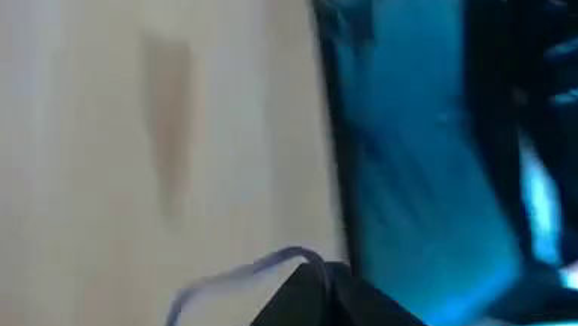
I'd like the distance from the camera to the spot at pixel (67, 26).
A. 156 mm B. 261 mm C. 93 mm D. 55 mm
B. 261 mm
I'd like the distance from the camera to the spot at pixel (378, 308).
A. 44 mm B. 79 mm
B. 79 mm
I'd like the distance from the camera to the spot at pixel (26, 171).
A. 227 mm B. 148 mm
A. 227 mm
I'd like the distance from the camera to the spot at pixel (249, 61).
A. 149 mm B. 68 mm C. 714 mm D. 326 mm
D. 326 mm
I'd like the distance from the camera to the spot at pixel (205, 320).
A. 170 mm B. 254 mm
B. 254 mm
I'd like the distance from the camera to the spot at pixel (233, 136).
A. 300 mm B. 529 mm C. 170 mm D. 932 mm
A. 300 mm
